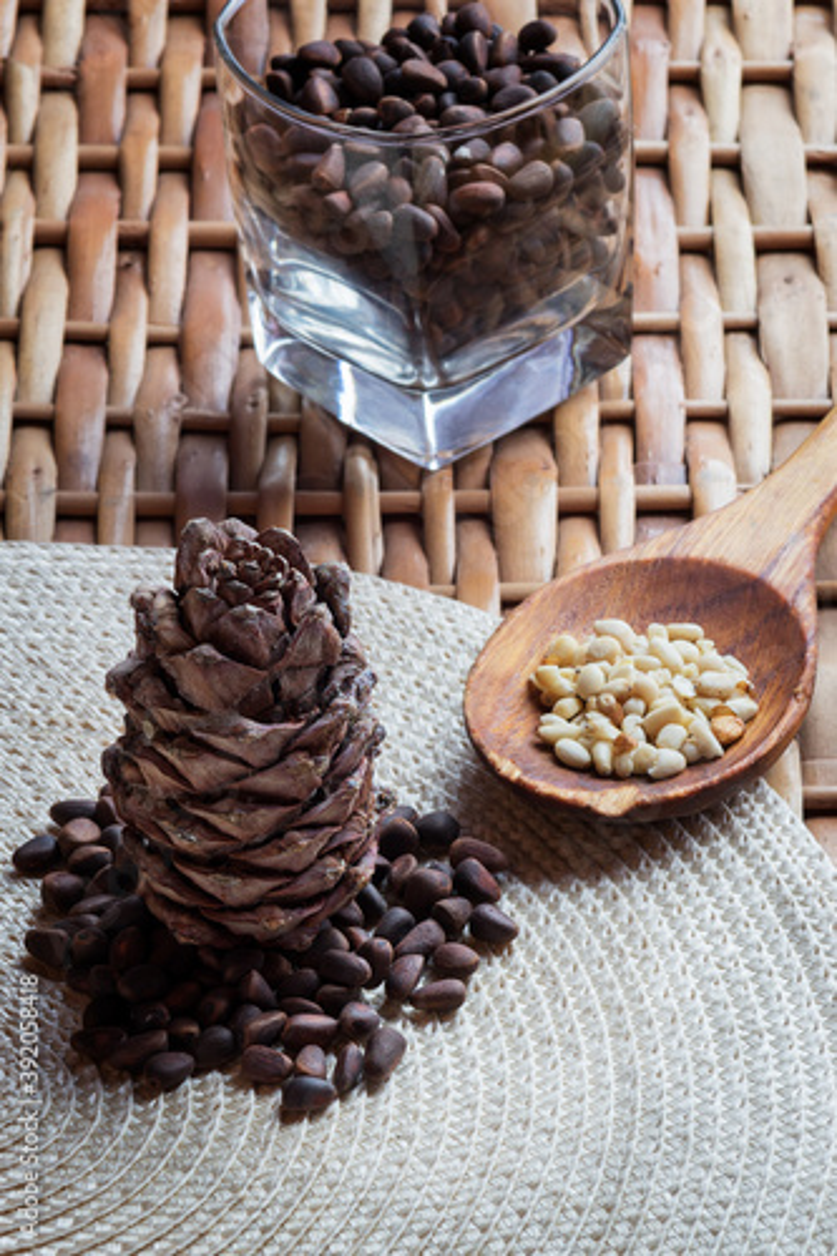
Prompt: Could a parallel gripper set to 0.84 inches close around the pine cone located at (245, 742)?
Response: Nope.

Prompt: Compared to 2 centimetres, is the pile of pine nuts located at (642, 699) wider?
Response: Yep.

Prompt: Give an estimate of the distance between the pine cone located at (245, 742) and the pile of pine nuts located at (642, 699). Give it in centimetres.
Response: 10.9 centimetres.

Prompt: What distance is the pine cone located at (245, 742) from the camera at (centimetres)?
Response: 45.2 centimetres.

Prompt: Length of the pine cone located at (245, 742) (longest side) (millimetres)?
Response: 79 millimetres.

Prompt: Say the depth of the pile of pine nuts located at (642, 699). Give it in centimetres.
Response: 52.6 centimetres.

